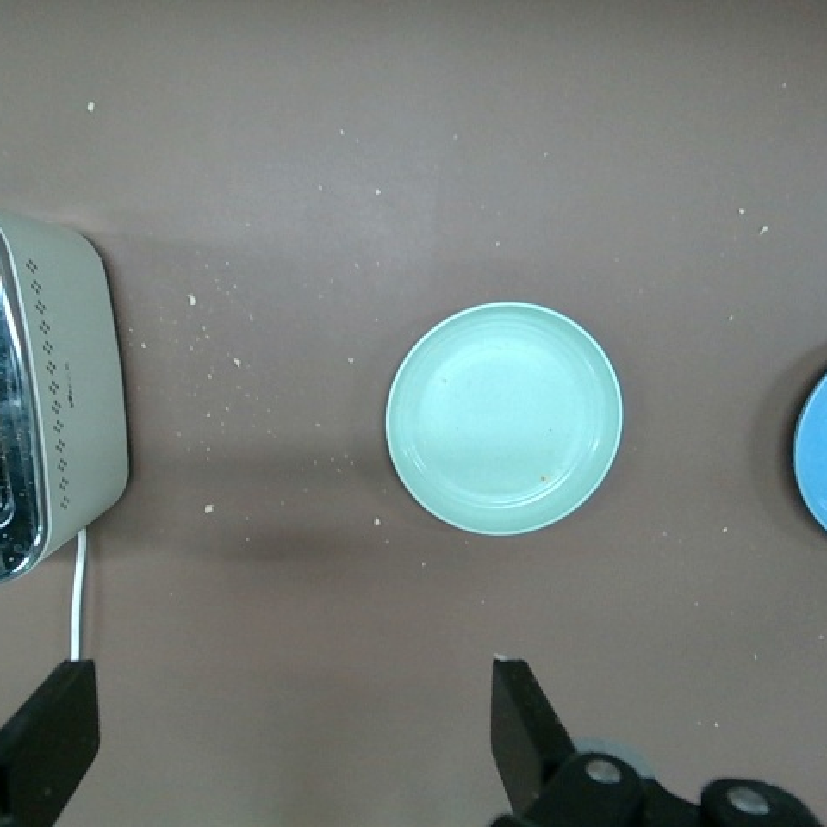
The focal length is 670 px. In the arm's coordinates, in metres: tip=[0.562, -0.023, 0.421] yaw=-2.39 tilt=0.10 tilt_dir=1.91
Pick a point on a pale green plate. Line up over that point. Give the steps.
Pale green plate: at (503, 400)
Where the gripper would land: (347, 403)
Gap right in the picture ≈ 0.134 m
Gap up in the picture ≈ 0.002 m
Picture right, in the arm's axes = (cos(yaw), sin(yaw)) = (cos(-2.39), sin(-2.39)) = (-0.731, -0.683)
Picture up, in the arm's axes = (-sin(yaw), cos(yaw)) = (0.683, -0.731)
Move = gap right × picture right + gap up × picture up = 0.134 × (-0.731, -0.683) + 0.002 × (0.683, -0.731) = (-0.097, -0.093) m
Target = tip + move = (0.562, -0.023) + (-0.097, -0.093) = (0.465, -0.116) m
Length of the move = √((-0.097)² + (-0.093)²) = 0.134 m
Already lined up (within 0.02 m)? 0.134 ≥ 0.02, so no
